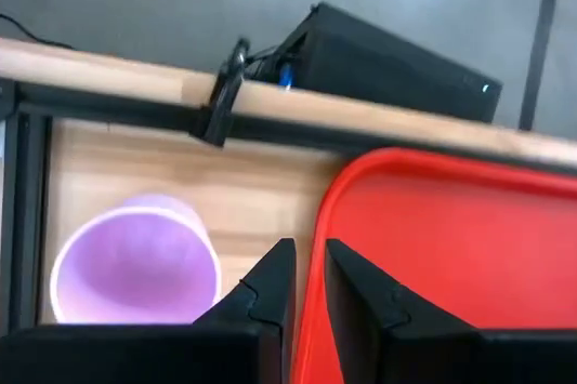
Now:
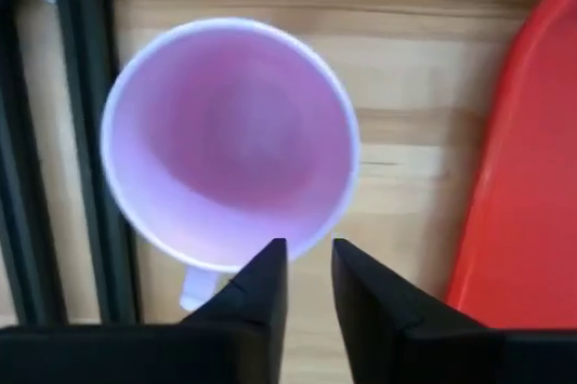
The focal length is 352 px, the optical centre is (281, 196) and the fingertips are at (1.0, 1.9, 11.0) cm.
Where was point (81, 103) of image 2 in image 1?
[12, 230]
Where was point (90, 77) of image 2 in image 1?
[24, 214]
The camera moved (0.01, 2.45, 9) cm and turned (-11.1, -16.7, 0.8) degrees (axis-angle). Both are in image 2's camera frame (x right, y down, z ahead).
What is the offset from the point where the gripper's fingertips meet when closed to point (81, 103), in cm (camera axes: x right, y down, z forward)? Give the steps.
Same point in image 1: (12, 230)
Lens distortion: small
With the camera's turn undone = (12, 230) rotated by (11.1, 16.7, -0.8) degrees = (148, 164)
Disparity in x = 148 − 81 = 67 px
Pixels from centre = 148 − 281 = -133 px
Depth = (focal length × move right − pixels from centre × move ahead) ÷ disparity = (352 × 0.01 − (-133) × 9) ÷ 67 = (3.52 − (-1197)) ÷ 67 = 1200.52 ÷ 67 = 17.9 cm
Right of the camera = (x − centre x) × depth ÷ focal length = (81 − 281) × 17.9 ÷ 352 = -10.2 cm
Down from the camera = (y − centre y) × depth ÷ focal length = (103 − 196) × 17.9 ÷ 352 = -4.7 cm
Offset = (right, down, depth) − fingertips = (-10.2, -4.7, 17.9) − (1.0, 1.9, 11.0) = (-11.2, -6.6, 6.9) cm
If I closed now, would that point be between the fingertips? no
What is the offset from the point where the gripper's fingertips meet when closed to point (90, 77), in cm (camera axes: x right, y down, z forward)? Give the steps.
Same point in image 1: (24, 214)
Lens distortion: small
With the camera's turn undone = (24, 214) rotated by (11.1, 16.7, -0.8) degrees = (156, 150)
Disparity in y = 150 − 77 = 73 px
Pixels from centre = 150 − 196 = -46 px
Depth = (focal length × move down − pixels from centre × move ahead) ÷ disparity = (352 × 2.45 − (-46) × 9) ÷ 73 = (862.4 − (-414)) ÷ 73 = 1276.4 ÷ 73 = 17.5 cm
Right of the camera = (x − centre x) × depth ÷ focal length = (90 − 281) × 17.5 ÷ 352 = -9.5 cm
Down from the camera = (y − centre y) × depth ÷ focal length = (77 − 196) × 17.5 ÷ 352 = -5.9 cm
Offset = (right, down, depth) − fingertips = (-9.5, -5.9, 17.5) − (1.0, 1.9, 11.0) = (-10.5, -7.8, 6.5) cm
If I closed now, would that point be between the fingertips? no
